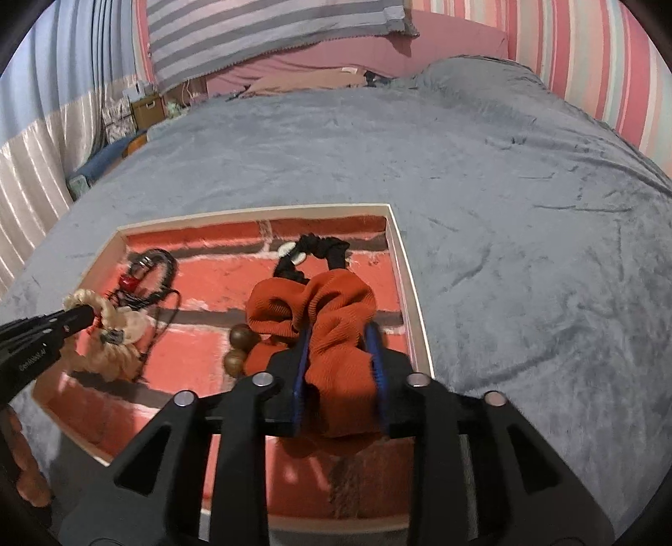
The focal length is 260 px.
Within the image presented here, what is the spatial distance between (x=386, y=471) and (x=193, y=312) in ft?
0.616

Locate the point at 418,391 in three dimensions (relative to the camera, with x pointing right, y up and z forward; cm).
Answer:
(2.5, -3.7, 6.9)

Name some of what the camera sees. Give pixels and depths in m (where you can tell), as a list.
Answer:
- white button (299, 258): 0.227 m
- orange ribbed scrunchie (323, 311)
- striped pillow (261, 30)
- grey plush bedspread (504, 209): 0.275 m

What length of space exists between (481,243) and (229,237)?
10.38 inches

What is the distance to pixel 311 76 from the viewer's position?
45.83 inches

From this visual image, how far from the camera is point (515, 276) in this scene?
201mm

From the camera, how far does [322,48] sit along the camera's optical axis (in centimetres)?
113.2

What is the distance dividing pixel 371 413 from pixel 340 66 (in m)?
1.678

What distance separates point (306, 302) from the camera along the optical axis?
0.125 metres

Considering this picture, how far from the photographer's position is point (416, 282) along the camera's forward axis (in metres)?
0.211

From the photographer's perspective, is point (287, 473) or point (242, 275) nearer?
point (287, 473)

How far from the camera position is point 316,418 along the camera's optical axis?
8.5cm

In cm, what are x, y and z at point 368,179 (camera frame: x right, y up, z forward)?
(4.4, 11.9, 33.7)

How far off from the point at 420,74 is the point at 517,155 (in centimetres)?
106.8

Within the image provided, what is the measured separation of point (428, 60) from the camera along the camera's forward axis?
111.1cm

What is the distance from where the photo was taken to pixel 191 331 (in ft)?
0.596

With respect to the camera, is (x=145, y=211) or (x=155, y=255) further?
(x=145, y=211)

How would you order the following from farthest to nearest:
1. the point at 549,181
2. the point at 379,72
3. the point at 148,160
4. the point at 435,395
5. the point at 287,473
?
the point at 379,72
the point at 148,160
the point at 549,181
the point at 287,473
the point at 435,395
